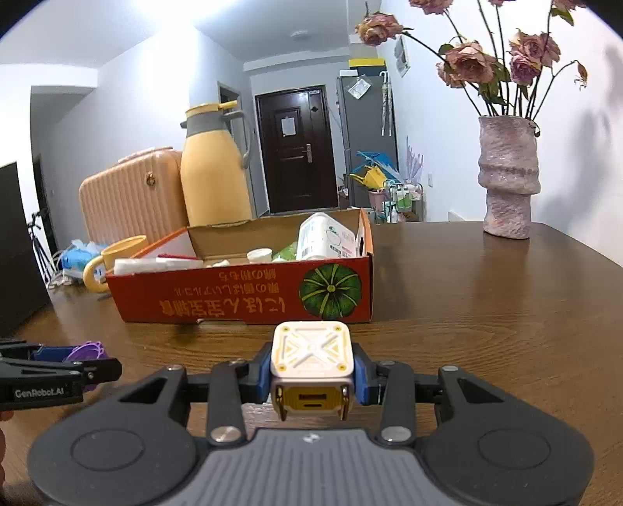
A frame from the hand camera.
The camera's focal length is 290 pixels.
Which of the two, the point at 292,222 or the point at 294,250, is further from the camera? The point at 292,222.
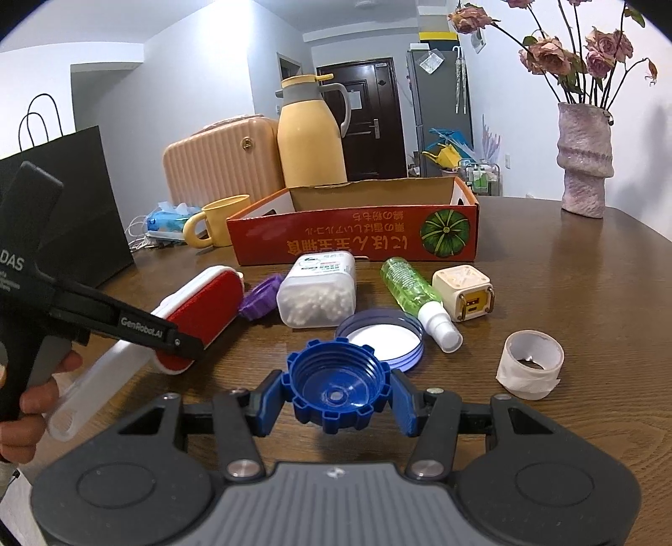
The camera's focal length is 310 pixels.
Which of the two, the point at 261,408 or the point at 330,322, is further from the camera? The point at 330,322.
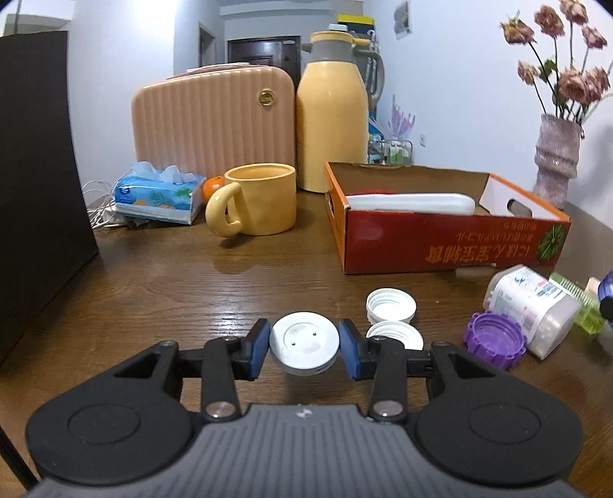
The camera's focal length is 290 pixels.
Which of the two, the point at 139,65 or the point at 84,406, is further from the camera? The point at 139,65.
